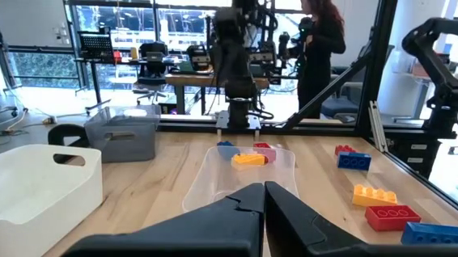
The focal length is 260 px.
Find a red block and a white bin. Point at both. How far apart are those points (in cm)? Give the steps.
Red block: pixel (388, 218), depth ≈ 37.3 cm
White bin: pixel (39, 195), depth ≈ 41.4 cm
Gap across the image ≈ 53.4 cm
Depth gap = 41.4 − 37.3 = 4.1 cm
Total distance = √(gap across the image² + depth gap²) = √(53.4² + 4.1²) = 53.6 cm
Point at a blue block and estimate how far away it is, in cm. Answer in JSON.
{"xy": [422, 233], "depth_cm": 33.4}
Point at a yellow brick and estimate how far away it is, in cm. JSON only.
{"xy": [368, 197], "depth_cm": 43.1}
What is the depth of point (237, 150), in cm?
60.5
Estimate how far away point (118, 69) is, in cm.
407.6
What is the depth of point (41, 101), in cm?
396.1
